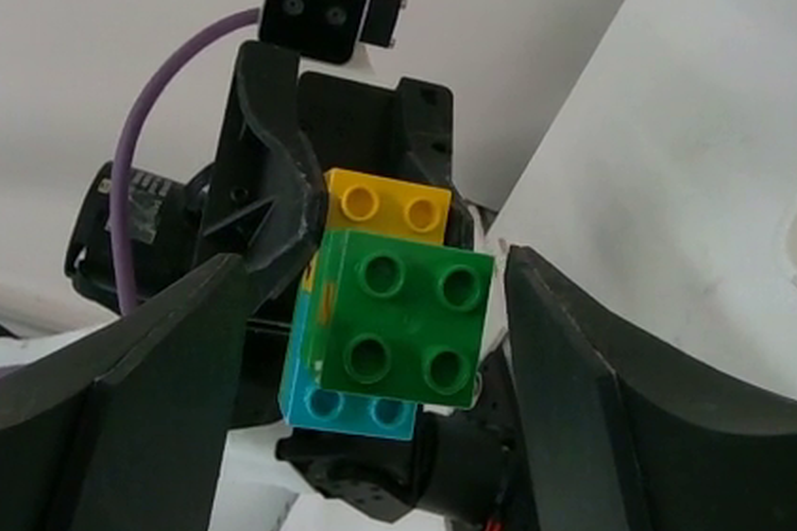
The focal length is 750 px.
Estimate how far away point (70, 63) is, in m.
0.666
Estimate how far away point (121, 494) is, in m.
0.083
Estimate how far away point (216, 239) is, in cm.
24.5
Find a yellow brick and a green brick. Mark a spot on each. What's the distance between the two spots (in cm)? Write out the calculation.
Yellow brick: at (391, 208), depth: about 17.9 cm
Green brick: at (401, 305), depth: about 14.7 cm
Gap in the image plane: about 1.7 cm
Depth gap = 17.9 - 14.7 = 3.2 cm
Distance = sqrt(gap in the image plane^2 + depth gap^2) = sqrt(1.7^2 + 3.2^2) = 3.6 cm
